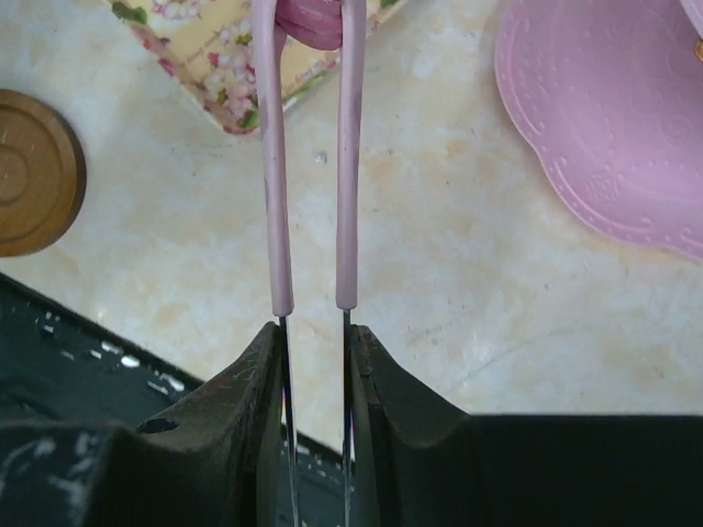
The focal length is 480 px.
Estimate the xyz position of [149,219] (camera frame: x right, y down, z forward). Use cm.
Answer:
(-13.3, -2.9, 30.8)

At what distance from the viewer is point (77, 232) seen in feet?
1.016

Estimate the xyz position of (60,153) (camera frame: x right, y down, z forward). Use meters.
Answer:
(-0.189, -0.072, 0.299)

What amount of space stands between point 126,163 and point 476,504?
32.2cm

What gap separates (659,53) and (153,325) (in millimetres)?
364

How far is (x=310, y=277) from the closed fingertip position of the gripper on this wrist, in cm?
16.0

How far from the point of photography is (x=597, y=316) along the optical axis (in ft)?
0.997

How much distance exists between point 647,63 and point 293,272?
0.255 m

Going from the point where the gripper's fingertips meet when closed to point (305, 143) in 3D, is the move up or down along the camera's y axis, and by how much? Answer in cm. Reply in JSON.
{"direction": "up", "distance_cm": 9.9}

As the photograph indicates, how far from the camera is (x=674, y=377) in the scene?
30.4 cm

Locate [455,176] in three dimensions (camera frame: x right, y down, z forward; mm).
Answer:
(65, -55, 304)

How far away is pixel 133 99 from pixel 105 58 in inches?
1.30

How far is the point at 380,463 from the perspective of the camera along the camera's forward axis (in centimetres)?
7.8

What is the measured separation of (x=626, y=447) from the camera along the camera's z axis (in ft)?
0.110

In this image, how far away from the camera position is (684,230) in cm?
29.2

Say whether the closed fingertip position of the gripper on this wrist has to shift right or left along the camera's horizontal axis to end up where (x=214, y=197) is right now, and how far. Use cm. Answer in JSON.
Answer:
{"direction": "left", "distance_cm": 8.0}

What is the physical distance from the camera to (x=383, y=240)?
0.306 metres

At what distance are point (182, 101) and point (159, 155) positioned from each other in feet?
0.126

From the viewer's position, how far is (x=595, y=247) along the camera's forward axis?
303 mm

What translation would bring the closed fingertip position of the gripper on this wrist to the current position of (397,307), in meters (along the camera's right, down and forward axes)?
(0.038, 0.007, 0.158)

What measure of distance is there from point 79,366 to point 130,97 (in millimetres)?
182

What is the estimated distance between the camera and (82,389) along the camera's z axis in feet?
1.011
